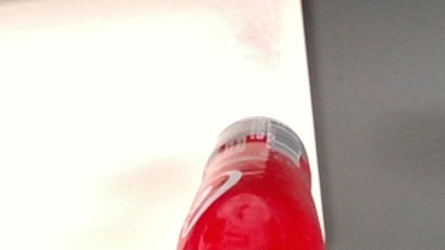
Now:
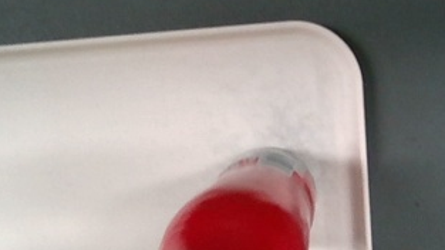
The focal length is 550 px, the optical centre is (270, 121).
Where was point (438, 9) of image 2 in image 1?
out of view
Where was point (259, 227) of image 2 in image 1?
moved
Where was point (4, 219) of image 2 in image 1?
[74, 101]
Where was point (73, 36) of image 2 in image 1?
out of view
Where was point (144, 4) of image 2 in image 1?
out of view
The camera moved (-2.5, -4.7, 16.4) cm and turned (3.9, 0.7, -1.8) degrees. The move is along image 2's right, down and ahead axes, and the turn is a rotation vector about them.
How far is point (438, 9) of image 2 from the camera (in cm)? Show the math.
Match in image 1: out of view, so can't triangulate
Depth by eye ~ 28.3 cm
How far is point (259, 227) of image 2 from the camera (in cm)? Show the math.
Match in image 1: it moved, so can't triangulate
Depth by eye ~ 18.2 cm
